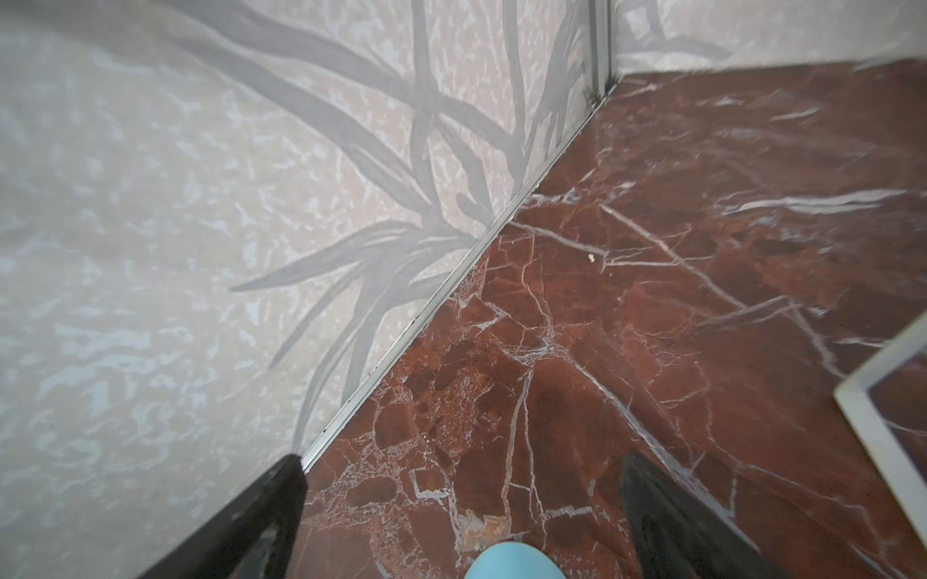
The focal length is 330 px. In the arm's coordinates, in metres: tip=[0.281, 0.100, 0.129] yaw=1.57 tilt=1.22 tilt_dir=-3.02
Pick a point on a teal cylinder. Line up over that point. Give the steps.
Teal cylinder: pixel (512, 560)
Where the gripper would land: (531, 535)
Offset right in the image ~ -0.011 m
Offset up in the image ~ -0.010 m
Image right, in the arm's axes = (cos(yaw), sin(yaw)) = (cos(1.57), sin(1.57)) = (0.001, 1.000)
Image up, in the arm's axes = (-sin(yaw), cos(yaw)) = (-1.000, 0.001)
Move = offset right * image right + offset up * image up = -0.011 * (0.001, 1.000) + (-0.010) * (-1.000, 0.001) = (0.010, -0.011) m
New position = tip + move = (0.281, 0.100) + (0.010, -0.011) = (0.291, 0.089) m
Distance to move = sqrt(0.010**2 + (-0.011)**2) = 0.015 m
Lined up to begin with (within 0.02 m)? 0.015 < 0.02, so yes
